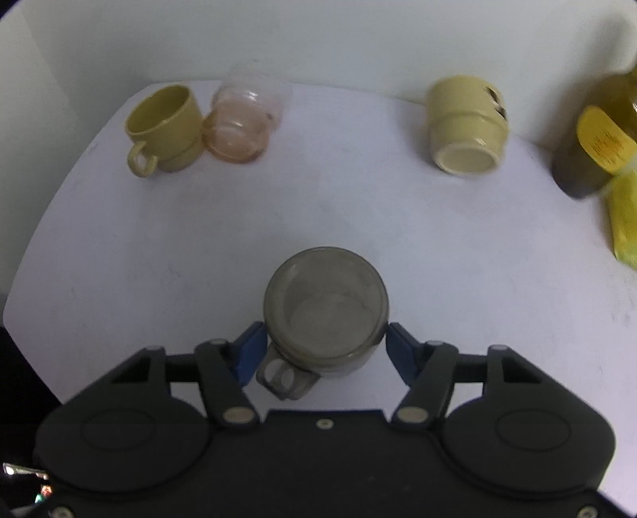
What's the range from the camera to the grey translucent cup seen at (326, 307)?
~134 millimetres
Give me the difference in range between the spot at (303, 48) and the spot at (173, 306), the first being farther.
~49 millimetres
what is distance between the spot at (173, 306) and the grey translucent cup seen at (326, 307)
~161 millimetres
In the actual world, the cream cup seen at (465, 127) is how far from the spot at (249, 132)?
~194 millimetres
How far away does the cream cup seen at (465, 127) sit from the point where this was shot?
~217 millimetres
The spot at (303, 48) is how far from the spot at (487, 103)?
~215 millimetres
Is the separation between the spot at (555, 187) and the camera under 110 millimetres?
No
